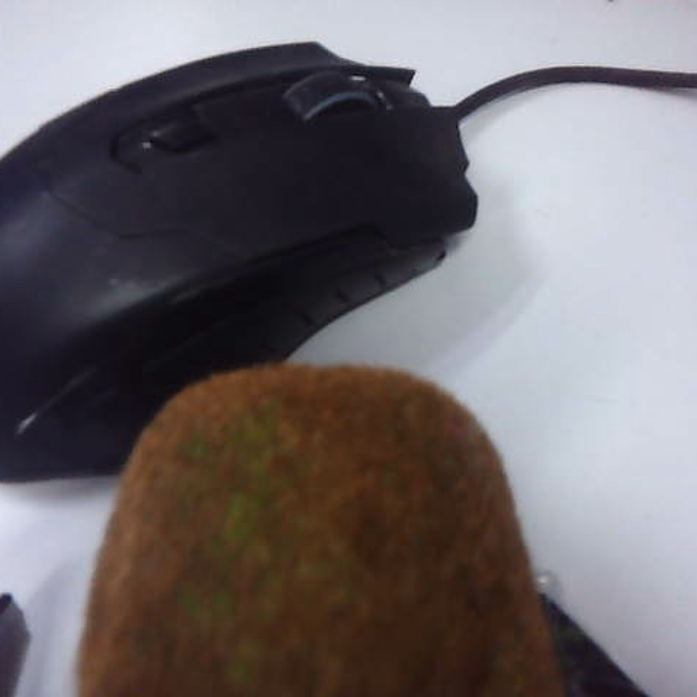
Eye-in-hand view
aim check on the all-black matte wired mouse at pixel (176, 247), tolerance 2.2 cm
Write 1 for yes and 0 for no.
0
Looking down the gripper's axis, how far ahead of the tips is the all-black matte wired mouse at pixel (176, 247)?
3.9 cm
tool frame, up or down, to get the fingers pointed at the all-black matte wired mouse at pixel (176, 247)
up
